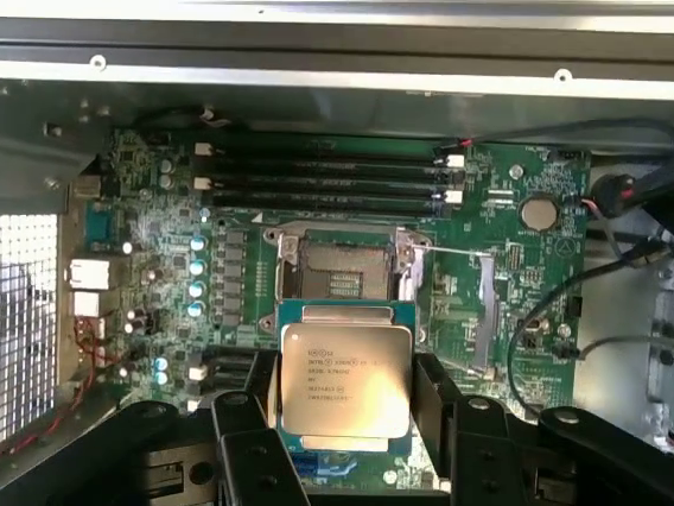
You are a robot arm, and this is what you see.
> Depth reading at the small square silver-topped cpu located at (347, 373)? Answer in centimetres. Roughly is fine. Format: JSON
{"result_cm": 14}
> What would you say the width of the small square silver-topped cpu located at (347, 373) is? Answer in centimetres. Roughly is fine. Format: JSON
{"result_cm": 4}
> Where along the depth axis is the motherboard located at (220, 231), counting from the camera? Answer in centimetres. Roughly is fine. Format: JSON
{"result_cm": 30}
